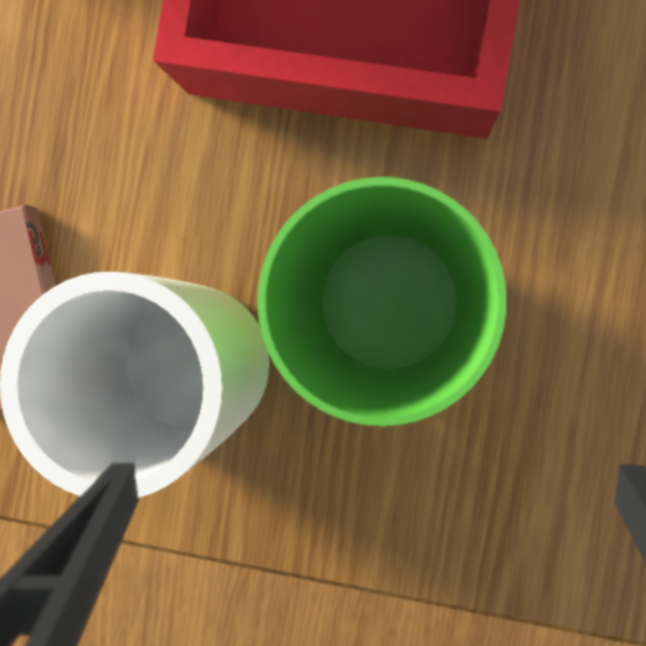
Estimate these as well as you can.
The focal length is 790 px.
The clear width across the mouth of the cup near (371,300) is 1.8 inches.
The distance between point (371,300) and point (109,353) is 3.0 inches.
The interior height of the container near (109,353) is 2.5 inches.
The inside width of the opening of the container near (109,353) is 1.6 inches.
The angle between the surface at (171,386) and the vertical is 90°.
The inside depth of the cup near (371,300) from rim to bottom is 2.5 inches.
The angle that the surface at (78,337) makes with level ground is 89°.
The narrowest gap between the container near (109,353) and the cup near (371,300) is 0.5 inches.
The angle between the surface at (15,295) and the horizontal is 0°.
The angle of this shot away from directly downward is 6°.
